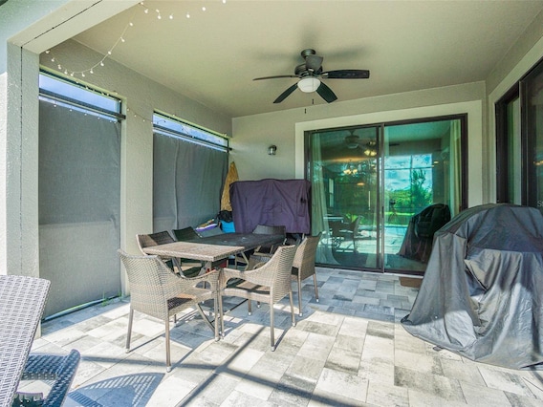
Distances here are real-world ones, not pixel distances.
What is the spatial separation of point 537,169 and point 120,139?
181 inches

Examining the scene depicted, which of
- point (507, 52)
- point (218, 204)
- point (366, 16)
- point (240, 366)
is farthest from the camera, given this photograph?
point (218, 204)

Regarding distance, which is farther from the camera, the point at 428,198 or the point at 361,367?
the point at 428,198

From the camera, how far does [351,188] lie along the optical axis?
4993 mm

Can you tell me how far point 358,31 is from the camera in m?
2.92

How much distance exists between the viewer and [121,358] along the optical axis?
213 centimetres

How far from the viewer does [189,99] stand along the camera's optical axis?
4.69 m

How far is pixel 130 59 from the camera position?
11.1 ft

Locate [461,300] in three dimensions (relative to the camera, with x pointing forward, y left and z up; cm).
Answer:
(229, -153, -78)

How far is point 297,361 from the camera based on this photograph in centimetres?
213

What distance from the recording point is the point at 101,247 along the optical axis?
3298 millimetres

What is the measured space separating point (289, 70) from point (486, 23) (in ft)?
6.94

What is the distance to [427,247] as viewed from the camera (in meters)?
4.64

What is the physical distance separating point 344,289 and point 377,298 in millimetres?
482

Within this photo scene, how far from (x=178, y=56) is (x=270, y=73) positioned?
1204 mm

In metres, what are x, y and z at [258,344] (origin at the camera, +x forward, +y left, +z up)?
(2.37, 0.11, -1.20)

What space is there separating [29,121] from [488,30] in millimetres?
4501

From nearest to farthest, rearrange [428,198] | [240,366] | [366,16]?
[240,366] → [366,16] → [428,198]

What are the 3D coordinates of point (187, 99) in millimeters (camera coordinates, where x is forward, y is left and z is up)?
(4646, 1404, 1735)

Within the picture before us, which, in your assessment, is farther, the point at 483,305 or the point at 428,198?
the point at 428,198

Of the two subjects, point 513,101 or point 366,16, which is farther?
point 513,101

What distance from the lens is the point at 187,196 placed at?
15.3 feet

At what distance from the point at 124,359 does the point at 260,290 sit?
1178 mm
